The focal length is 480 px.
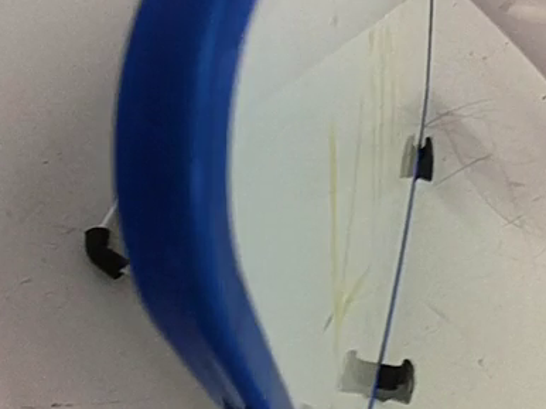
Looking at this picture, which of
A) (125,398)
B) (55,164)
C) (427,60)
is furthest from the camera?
(427,60)

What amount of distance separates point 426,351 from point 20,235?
224 mm

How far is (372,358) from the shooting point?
24.2 cm

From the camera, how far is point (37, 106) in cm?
24.0

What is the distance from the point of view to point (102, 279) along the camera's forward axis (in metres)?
0.208

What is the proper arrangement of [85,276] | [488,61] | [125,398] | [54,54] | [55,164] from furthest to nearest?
[488,61], [54,54], [55,164], [85,276], [125,398]

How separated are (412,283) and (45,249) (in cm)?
20.6

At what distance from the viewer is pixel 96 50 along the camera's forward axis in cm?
27.7

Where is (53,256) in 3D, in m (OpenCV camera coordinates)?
(-0.100, 0.024, 0.204)

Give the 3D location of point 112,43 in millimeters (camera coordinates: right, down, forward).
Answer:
(-103, -102, 285)

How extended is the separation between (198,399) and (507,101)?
0.450m

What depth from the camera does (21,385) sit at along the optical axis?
170 millimetres

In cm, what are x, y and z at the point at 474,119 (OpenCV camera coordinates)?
(18.9, -8.0, 42.0)

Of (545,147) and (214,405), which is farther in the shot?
(545,147)

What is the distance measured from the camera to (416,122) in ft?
1.216

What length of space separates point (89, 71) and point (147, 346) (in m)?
0.164

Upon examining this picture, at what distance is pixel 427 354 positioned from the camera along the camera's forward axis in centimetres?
25.9

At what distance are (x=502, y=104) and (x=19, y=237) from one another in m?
0.466

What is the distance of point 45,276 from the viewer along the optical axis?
7.78 inches

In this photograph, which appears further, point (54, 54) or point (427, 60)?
point (427, 60)

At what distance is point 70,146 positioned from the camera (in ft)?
0.775

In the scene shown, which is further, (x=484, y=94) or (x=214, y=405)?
(x=484, y=94)

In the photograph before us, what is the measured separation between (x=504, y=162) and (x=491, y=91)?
109 millimetres
